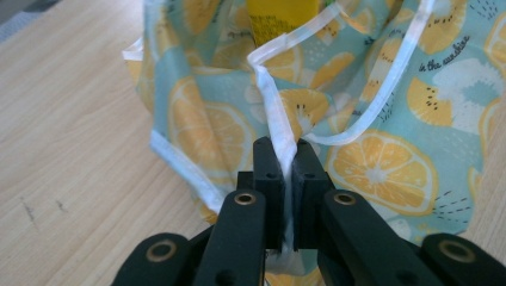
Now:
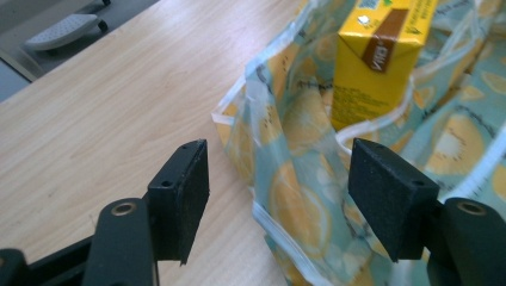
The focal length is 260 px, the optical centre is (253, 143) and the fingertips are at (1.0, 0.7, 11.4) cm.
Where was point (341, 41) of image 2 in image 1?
out of view
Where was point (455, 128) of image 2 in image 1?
[386, 51]
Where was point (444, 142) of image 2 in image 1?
[376, 69]
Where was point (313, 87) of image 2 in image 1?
[245, 35]
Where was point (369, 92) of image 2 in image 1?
[285, 17]
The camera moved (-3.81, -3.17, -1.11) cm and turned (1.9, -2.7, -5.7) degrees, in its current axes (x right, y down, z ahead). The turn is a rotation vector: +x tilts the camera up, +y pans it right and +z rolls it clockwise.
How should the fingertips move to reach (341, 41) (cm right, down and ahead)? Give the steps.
Same point in image 1: out of view, so can't triangulate
Depth by eye ≈ 13.5 cm
Right of the camera = (x - centre x) * depth / focal length = (341 - 253) * 13.5 / 260 = 4.6 cm
Down from the camera = (y - centre y) * depth / focal length = (41 - 143) * 13.5 / 260 = -5.3 cm
Offset = (right, down, depth) - fingertips = (4.6, -5.3, 13.5) - (1.0, 0.7, 11.4) = (3.6, -6.0, 2.1) cm
Is that point where the fingertips would close? no
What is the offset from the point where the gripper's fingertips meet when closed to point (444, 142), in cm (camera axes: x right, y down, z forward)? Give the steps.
Same point in image 1: (376, 69)
Lens distortion: small
Without the rotation = (376, 69) rotated by (-1.9, 2.7, 5.7) degrees = (397, 90)
Parallax in y = 90 - 142 = -52 px
Pixels from centre = 90 - 143 = -53 px
Depth = (focal length * move down - pixels from centre * move ahead) / parallax = (260 * (-3.17) - (-53) * (-1.11)) / (-52) = (-824.2 - 58.83) / (-52) = -883.03 / (-52) = 17.0 cm
Right of the camera ≈ 12.7 cm
Down from the camera ≈ -0.1 cm
Offset = (right, down, depth) - fingertips = (12.7, -0.1, 17.0) - (1.0, 0.7, 11.4) = (11.7, -0.8, 5.6) cm
Is that point where the fingertips would close? no
